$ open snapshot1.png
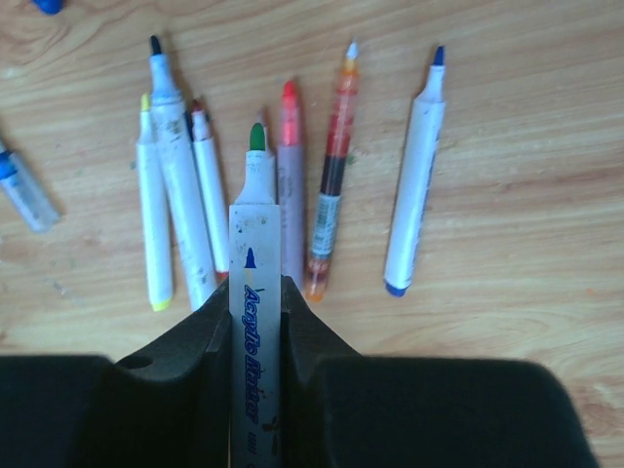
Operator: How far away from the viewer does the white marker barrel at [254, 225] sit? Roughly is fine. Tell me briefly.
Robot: Roughly 4 inches from the viewpoint.
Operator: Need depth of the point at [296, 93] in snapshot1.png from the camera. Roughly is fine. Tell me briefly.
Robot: Roughly 7 inches.
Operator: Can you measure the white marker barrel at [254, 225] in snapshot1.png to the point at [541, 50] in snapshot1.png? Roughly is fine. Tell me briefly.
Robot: About 6 inches apart.
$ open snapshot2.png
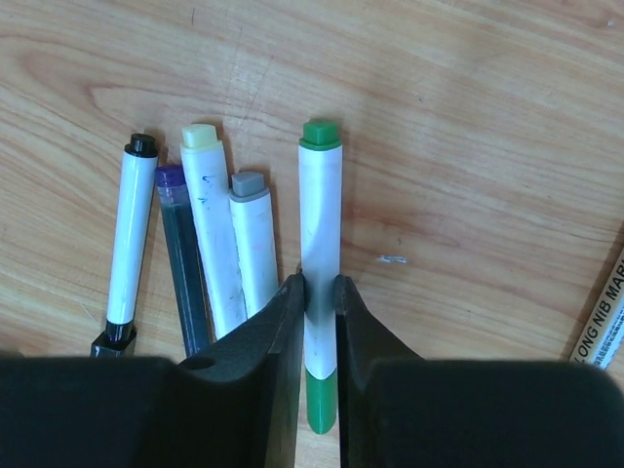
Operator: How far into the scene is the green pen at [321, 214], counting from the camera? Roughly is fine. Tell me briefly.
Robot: Approximately 5 inches.
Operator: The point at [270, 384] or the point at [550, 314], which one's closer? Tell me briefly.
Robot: the point at [270, 384]
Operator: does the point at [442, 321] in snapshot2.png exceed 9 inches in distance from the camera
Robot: No.
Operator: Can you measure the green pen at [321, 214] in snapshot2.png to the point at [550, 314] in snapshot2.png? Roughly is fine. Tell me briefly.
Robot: About 4 inches apart.
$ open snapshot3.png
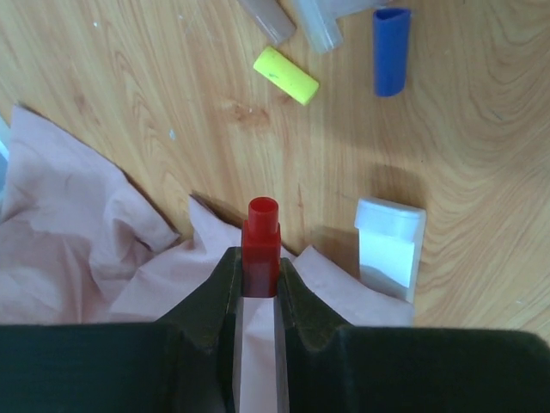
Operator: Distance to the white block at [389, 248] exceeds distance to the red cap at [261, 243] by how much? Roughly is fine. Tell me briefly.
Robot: It's 3 inches farther away.
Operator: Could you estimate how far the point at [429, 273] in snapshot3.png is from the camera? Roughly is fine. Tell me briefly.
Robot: Approximately 9 inches.
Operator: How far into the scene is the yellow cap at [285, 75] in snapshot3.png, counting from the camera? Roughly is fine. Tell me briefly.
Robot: 7 inches.
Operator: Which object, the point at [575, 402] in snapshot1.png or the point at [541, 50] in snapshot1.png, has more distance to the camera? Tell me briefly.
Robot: It's the point at [575, 402] in snapshot1.png.
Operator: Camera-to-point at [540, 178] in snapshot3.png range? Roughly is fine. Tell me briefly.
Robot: Somewhere near 6 inches.
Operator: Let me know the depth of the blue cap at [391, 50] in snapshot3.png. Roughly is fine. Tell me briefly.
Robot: It's 5 inches away.
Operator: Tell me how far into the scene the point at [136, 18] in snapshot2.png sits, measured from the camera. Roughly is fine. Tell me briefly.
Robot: About 5 inches.
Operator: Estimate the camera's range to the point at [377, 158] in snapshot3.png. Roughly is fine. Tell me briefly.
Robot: Estimated at 7 inches.
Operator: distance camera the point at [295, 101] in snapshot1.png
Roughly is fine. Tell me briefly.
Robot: Close to 7 inches.
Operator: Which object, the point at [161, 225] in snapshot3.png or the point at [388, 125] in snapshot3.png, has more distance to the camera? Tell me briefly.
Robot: The point at [161, 225] in snapshot3.png is deeper.
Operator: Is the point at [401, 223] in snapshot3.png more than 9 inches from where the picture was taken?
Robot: No.
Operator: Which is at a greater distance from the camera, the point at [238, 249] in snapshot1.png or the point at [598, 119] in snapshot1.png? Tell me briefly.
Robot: The point at [598, 119] in snapshot1.png, I'd say.
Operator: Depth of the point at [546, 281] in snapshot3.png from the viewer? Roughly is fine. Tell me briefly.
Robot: Around 7 inches.
